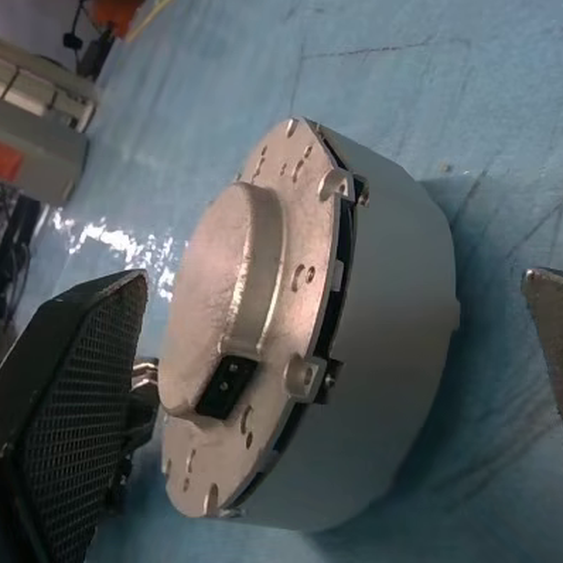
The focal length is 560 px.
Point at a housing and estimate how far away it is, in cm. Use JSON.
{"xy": [391, 310], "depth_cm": 10.1}
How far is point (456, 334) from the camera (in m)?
0.123
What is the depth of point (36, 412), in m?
0.063
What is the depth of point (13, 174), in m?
0.765
